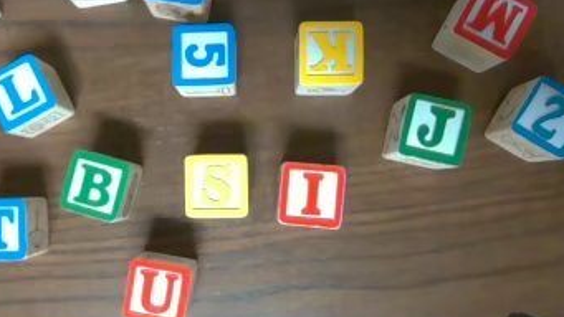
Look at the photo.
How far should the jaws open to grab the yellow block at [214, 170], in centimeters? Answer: About 3.0 centimetres.
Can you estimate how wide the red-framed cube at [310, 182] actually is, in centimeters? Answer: I'd estimate 3.0 centimetres.
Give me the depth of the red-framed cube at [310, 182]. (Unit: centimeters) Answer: 25.4 centimetres.
